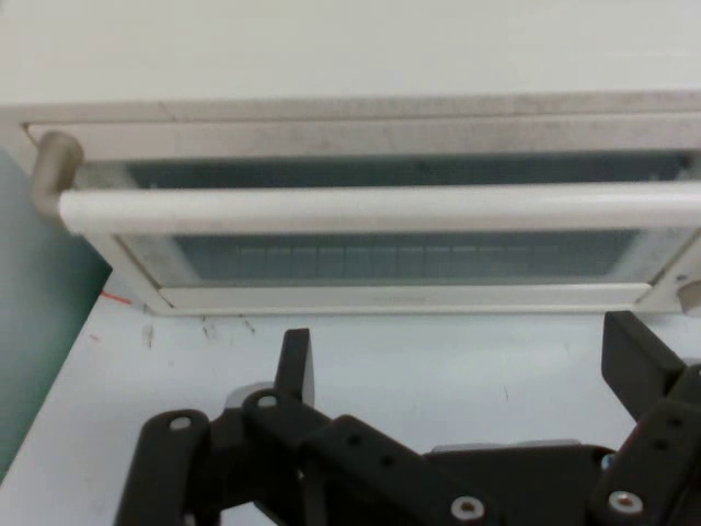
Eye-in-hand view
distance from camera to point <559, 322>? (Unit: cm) 57.9 centimetres
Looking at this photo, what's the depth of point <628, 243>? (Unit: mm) 497 millimetres
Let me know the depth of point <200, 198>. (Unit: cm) 35.8 centimetres
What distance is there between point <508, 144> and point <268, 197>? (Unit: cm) 13.1 centimetres
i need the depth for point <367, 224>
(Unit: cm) 35.7 centimetres
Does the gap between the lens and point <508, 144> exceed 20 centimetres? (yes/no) yes
